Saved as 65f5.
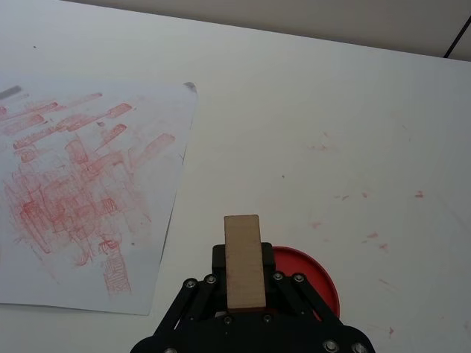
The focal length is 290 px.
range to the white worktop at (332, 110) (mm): 275
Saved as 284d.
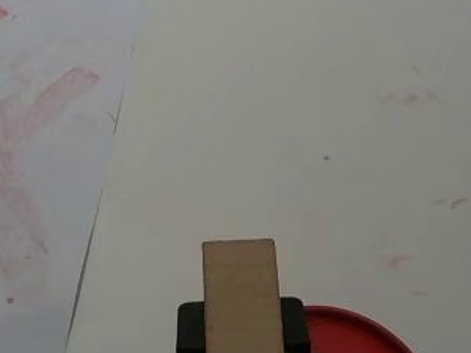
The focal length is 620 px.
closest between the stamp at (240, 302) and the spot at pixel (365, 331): stamp at (240, 302)
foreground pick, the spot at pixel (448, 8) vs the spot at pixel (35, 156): spot at pixel (35, 156)
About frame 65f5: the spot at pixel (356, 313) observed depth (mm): 174
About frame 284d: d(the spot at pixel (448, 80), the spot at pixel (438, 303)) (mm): 100
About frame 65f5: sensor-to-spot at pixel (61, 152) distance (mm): 225
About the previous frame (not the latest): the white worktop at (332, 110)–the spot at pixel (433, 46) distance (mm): 205
